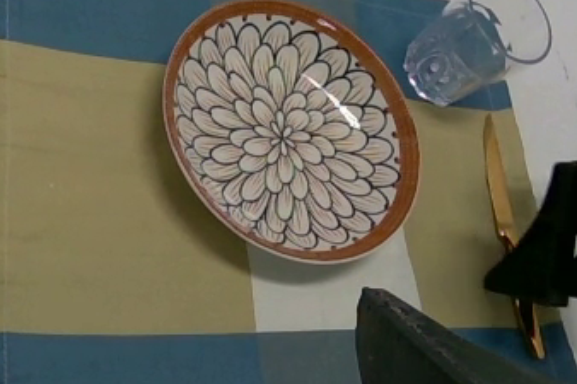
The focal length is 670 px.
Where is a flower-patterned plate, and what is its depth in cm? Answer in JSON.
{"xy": [291, 125], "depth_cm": 50.7}
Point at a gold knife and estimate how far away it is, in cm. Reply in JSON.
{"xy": [495, 168], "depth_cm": 58.2}
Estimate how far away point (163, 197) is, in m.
0.451
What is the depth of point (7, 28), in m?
0.449
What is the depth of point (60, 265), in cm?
41.1
